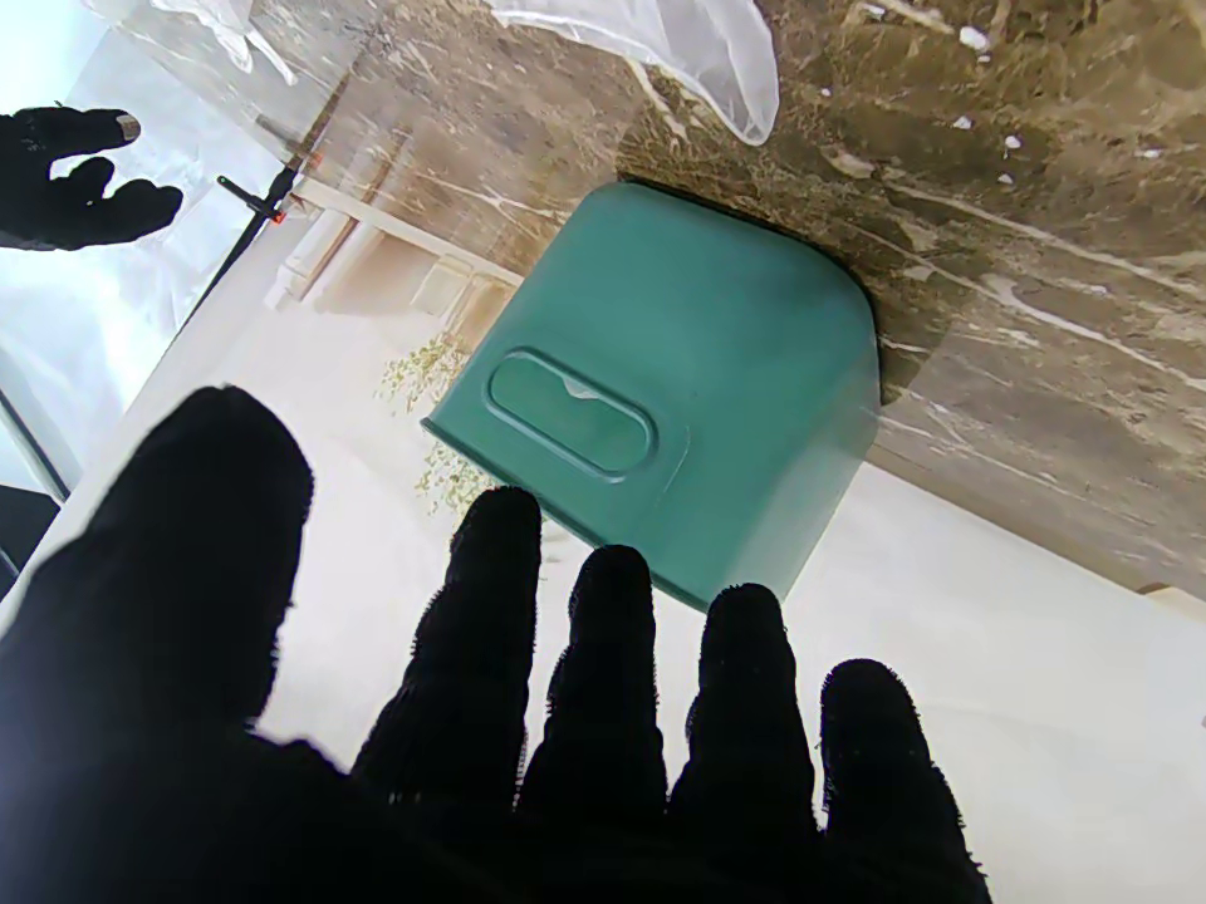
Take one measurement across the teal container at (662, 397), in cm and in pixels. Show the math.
Physical size ≈ 14.5 cm
Edge pixels: (583, 539), (791, 240)
Size in the image = √((791 − 583)² + (539 − 240)²) = 364 px
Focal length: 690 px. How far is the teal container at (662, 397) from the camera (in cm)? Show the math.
Distance from the camera = focal length × physical size / size in the image = 690 × 14.5 / 364 = 27.5 cm
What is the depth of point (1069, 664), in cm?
48.1
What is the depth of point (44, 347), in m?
1.935
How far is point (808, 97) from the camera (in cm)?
19.7
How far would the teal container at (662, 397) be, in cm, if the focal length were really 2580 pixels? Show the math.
Distance from the camera = focal length × physical size / size in the image = 2580 × 14.5 / 364 = 102.8 cm
